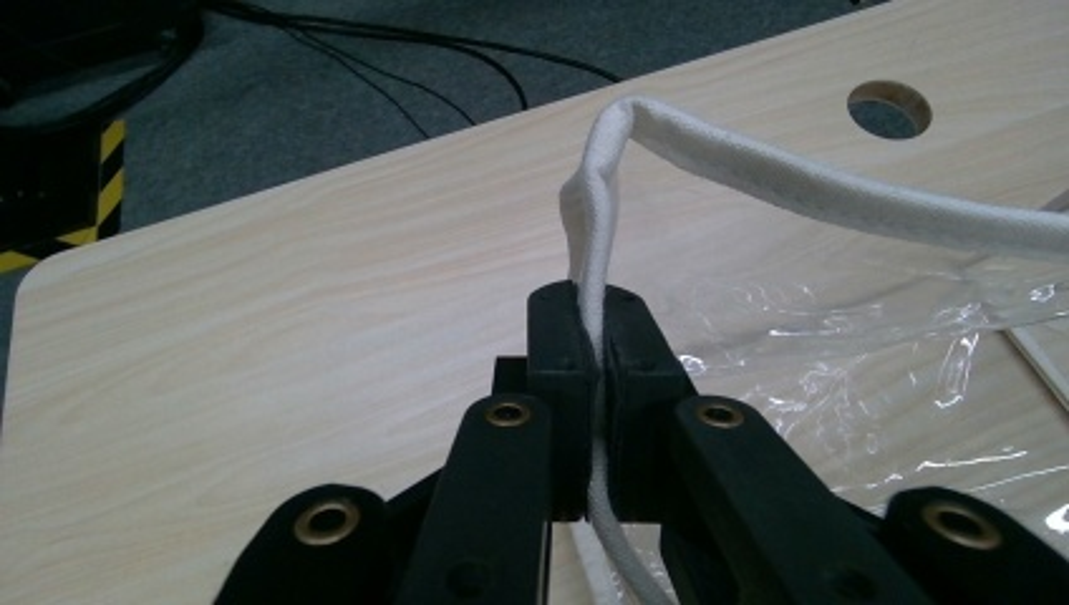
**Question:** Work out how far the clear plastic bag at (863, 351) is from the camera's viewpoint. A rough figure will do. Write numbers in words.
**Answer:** Twenty-eight centimetres.

